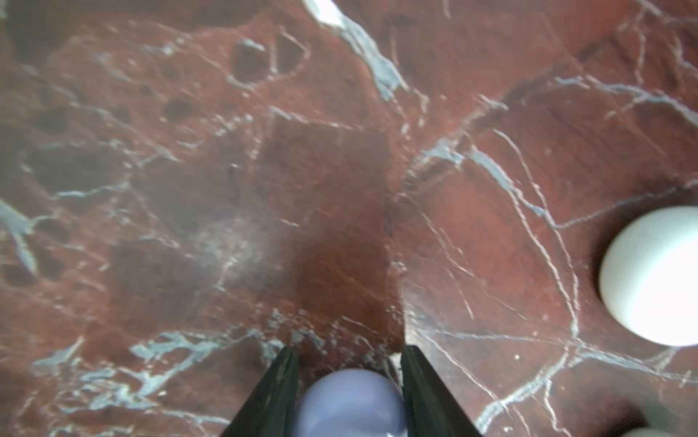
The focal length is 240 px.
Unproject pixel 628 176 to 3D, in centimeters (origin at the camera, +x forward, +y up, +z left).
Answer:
(9.6, 1.5, -11.0)

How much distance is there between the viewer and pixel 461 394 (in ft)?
0.354

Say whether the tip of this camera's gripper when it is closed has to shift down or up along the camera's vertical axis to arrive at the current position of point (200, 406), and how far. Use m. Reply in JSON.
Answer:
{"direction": "down", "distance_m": 0.020}

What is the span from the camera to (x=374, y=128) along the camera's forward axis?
0.084 m

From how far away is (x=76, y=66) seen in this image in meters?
0.073

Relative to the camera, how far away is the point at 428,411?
0.216 ft

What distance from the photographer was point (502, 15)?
8.1 centimetres

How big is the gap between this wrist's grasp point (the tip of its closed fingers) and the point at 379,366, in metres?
0.016

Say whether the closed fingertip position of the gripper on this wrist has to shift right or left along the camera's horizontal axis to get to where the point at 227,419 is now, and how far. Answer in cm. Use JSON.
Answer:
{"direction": "left", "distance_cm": 4.9}

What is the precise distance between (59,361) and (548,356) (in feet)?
0.642

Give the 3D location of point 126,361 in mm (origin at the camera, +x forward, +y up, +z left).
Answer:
(91, -50, 83)

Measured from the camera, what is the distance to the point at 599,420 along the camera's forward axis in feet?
0.389

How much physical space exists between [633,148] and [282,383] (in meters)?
0.150

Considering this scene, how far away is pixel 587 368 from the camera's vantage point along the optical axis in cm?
11.2

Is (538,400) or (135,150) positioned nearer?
(135,150)

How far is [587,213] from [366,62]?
0.102 metres

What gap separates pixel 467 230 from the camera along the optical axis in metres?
0.094

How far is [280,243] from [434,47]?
81mm

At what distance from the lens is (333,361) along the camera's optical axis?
3.89 inches

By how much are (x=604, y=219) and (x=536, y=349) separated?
2.27 inches

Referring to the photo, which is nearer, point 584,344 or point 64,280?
point 64,280

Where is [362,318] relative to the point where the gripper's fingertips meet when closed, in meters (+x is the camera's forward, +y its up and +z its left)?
(0.001, 0.013, -0.006)

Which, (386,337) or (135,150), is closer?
(135,150)

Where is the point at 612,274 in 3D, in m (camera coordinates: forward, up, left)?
(0.093, -0.020, -0.100)

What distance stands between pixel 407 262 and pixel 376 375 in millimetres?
40
